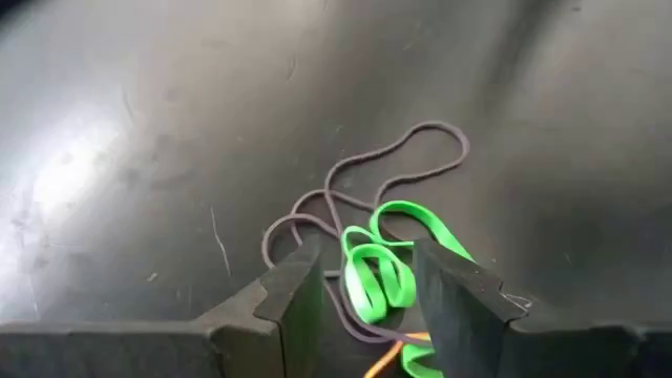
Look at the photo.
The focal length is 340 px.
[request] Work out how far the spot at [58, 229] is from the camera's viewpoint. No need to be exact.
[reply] Roughly 0.16 m from the viewpoint.
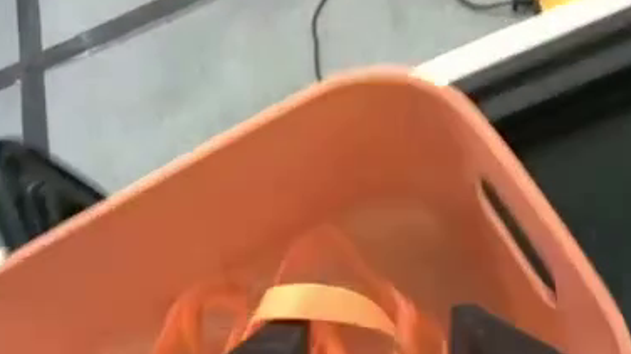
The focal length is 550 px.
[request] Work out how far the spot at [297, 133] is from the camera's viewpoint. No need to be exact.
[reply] Roughly 0.14 m from the viewpoint.
